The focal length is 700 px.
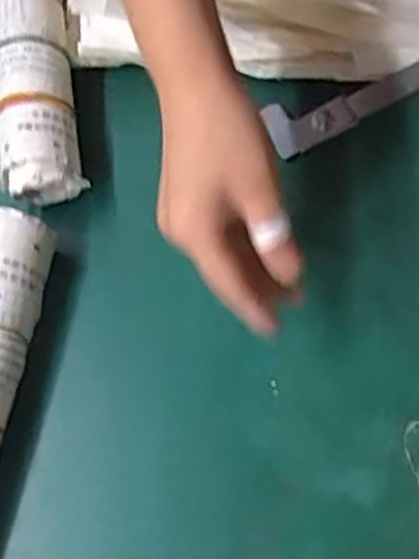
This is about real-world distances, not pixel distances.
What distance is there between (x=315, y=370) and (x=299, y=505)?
8.6 cm

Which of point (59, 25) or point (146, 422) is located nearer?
point (146, 422)

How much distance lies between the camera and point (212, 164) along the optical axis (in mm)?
353

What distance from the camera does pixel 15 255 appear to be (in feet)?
1.45

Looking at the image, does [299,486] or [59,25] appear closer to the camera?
[299,486]

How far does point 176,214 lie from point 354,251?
0.498ft

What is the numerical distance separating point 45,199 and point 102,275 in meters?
0.06

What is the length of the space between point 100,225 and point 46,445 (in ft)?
0.50

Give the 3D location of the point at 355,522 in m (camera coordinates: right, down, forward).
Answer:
(0.089, 0.149, 0.406)

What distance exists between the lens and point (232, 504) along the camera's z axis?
0.42m

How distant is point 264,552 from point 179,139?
0.787ft

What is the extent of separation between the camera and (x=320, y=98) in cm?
49.8

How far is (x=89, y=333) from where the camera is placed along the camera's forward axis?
46.7 centimetres

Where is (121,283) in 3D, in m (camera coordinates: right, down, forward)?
(-0.057, 0.005, 0.479)

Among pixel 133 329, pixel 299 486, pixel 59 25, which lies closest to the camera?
pixel 299 486

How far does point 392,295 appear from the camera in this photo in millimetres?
454

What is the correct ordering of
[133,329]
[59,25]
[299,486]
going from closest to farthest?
[299,486]
[133,329]
[59,25]

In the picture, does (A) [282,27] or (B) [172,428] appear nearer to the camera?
(B) [172,428]

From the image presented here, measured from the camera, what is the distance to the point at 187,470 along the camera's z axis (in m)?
0.43

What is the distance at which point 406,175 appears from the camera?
481 millimetres

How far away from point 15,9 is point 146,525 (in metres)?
0.34

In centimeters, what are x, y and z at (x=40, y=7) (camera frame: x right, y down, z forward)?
(-10.9, -17.5, 50.4)

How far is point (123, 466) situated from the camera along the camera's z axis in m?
0.43
